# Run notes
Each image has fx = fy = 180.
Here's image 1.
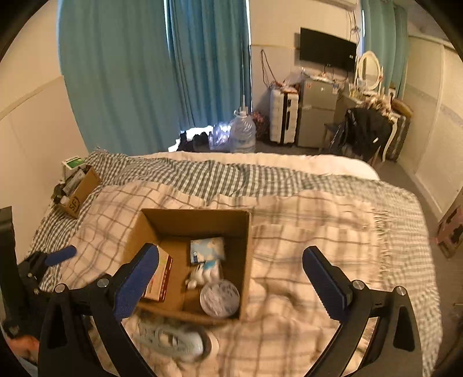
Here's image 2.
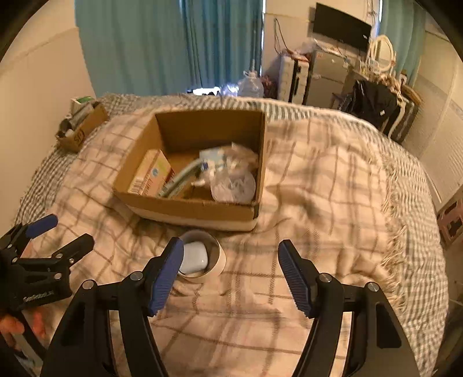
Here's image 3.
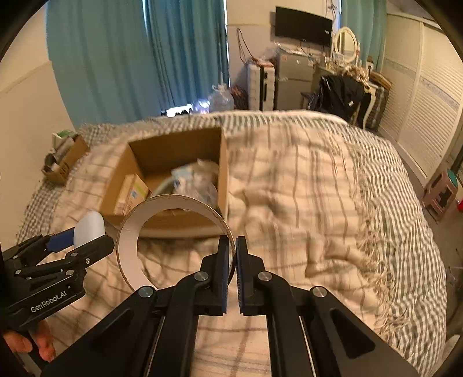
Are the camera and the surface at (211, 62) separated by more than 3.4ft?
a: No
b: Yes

b

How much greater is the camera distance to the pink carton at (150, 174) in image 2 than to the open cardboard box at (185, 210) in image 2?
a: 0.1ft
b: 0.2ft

b

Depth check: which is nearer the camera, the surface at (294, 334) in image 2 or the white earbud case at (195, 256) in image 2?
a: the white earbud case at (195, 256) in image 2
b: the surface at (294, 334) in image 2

b

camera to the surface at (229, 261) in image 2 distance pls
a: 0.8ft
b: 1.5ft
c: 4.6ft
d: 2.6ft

a

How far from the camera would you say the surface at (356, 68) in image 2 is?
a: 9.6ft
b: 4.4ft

b

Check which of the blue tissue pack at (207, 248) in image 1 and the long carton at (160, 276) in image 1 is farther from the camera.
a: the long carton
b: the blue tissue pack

b

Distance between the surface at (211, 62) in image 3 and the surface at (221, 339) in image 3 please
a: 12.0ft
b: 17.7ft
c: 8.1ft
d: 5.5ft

c

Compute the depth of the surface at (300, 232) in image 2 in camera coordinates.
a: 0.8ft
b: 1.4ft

a

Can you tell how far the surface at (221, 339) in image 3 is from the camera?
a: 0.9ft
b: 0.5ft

b

